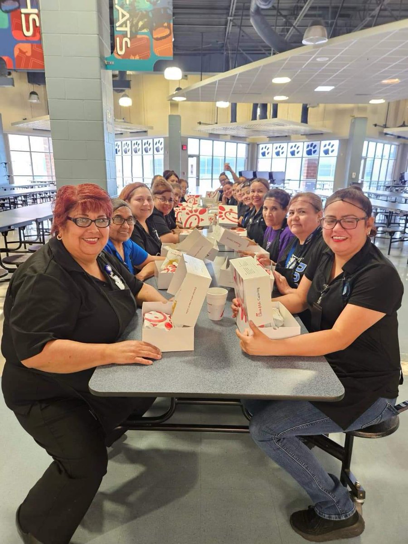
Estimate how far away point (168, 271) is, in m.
2.08
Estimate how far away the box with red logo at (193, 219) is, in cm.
383.0
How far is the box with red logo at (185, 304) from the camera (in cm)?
128.5
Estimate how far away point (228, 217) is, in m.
3.89
